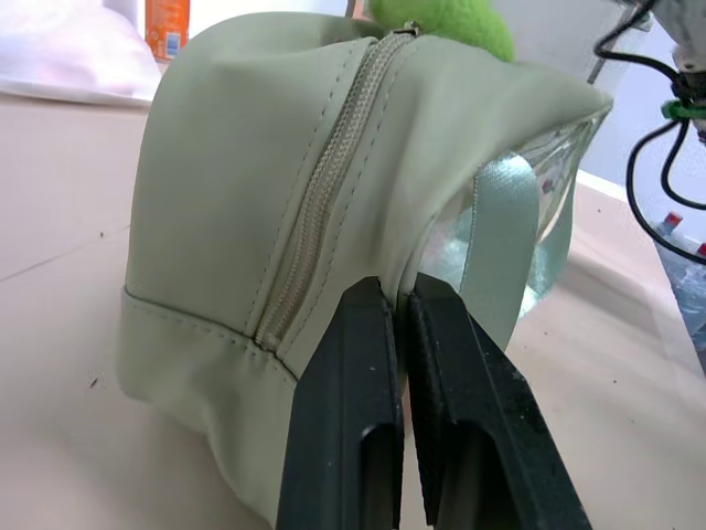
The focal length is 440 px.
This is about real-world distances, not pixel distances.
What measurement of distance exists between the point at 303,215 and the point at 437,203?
0.033 m

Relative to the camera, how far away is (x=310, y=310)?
0.110 m

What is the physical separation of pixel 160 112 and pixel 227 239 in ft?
0.126

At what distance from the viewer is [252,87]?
10.7 centimetres

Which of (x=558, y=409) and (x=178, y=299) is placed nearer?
(x=178, y=299)

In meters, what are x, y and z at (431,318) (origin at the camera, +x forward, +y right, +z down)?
(0.074, 0.013, 0.010)

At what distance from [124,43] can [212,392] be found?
0.437 m

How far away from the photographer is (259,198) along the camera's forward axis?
10.9 centimetres

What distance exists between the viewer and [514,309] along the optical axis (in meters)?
0.142

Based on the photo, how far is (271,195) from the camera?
4.26 inches

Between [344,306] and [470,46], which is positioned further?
[470,46]

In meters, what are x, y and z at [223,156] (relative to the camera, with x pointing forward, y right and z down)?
(0.111, -0.034, -0.027)

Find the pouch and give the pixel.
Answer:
(243,188)

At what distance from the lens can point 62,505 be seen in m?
0.139

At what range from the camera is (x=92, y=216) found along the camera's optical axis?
27.5cm

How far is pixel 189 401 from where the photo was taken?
13.1 centimetres

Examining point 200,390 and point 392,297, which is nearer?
point 392,297

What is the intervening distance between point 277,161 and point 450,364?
6.7cm
